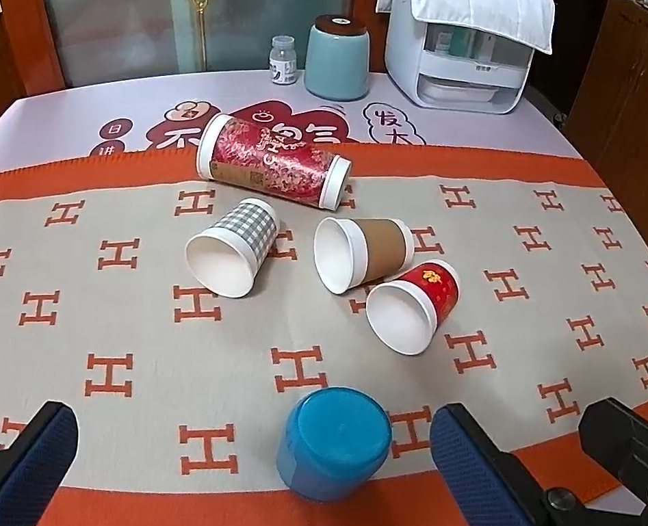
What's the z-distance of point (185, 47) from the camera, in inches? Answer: Measured from the camera, point (185, 47) is 30.1 inches away.
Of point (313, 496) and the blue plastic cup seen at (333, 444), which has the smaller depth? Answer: Measured from the camera, the closer of point (313, 496) and the blue plastic cup seen at (333, 444) is the blue plastic cup seen at (333, 444).
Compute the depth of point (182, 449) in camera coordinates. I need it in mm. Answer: In camera coordinates, point (182, 449) has a depth of 308 millimeters.
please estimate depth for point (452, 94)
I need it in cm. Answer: The camera is separated from point (452, 94) by 72.3 centimeters.
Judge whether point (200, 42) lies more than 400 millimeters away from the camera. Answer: Yes.
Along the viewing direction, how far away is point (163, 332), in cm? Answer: The camera is separated from point (163, 332) by 37.8 centimeters.
